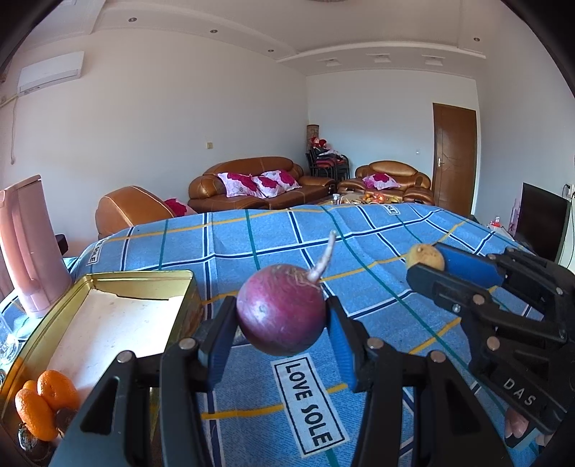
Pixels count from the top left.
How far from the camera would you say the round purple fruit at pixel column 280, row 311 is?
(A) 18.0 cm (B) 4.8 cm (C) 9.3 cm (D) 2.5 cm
(C)
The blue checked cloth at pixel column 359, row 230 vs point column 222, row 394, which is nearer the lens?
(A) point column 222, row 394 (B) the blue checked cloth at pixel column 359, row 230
(A)
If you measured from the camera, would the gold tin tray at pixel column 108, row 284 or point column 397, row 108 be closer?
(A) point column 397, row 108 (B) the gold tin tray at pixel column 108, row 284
(B)
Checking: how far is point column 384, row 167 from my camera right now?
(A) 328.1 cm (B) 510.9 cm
(A)
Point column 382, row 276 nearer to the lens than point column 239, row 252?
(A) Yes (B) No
(A)
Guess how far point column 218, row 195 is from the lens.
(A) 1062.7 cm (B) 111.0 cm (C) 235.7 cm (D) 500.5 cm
(C)
